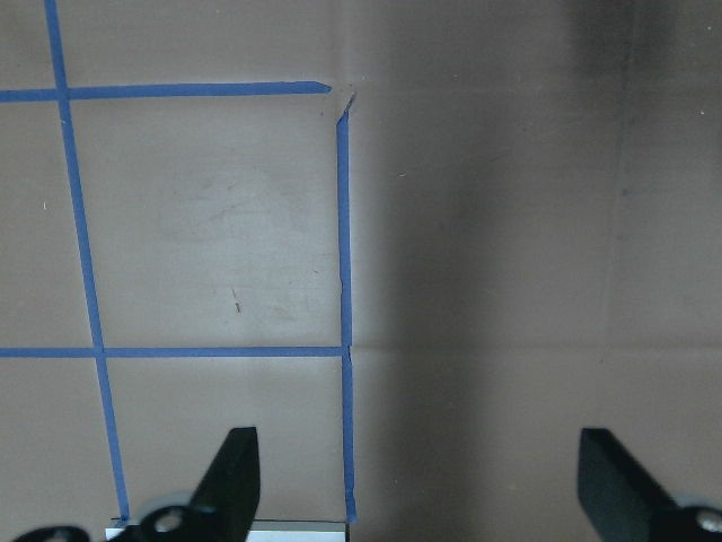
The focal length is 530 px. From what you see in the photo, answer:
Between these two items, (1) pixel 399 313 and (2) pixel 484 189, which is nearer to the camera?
(2) pixel 484 189

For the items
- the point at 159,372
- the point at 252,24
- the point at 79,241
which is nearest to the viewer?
the point at 252,24

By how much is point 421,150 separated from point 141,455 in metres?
0.400

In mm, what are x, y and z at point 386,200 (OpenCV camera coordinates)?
(14, -60, 455)

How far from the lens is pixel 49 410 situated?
0.512m

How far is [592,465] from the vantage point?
0.407 feet

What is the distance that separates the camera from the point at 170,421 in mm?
512

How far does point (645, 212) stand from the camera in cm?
45.4

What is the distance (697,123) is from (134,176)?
0.476m

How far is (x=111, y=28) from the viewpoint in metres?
0.423

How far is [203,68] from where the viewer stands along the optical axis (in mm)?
430

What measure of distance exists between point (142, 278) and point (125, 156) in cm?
10.8

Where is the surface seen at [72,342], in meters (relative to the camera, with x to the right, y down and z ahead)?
(-0.279, 0.068, 0.493)

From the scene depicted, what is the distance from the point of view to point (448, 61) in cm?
42.6

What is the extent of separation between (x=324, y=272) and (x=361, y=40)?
196 mm

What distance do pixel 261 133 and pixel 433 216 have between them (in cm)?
16.2

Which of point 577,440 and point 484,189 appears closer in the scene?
point 484,189

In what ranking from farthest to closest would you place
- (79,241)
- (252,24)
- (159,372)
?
1. (159,372)
2. (79,241)
3. (252,24)

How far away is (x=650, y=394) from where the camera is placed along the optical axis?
1.629ft

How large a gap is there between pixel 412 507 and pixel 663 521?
0.475 metres

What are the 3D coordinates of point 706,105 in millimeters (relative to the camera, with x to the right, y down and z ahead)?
(276, -135, 431)

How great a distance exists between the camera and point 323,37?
0.423 m
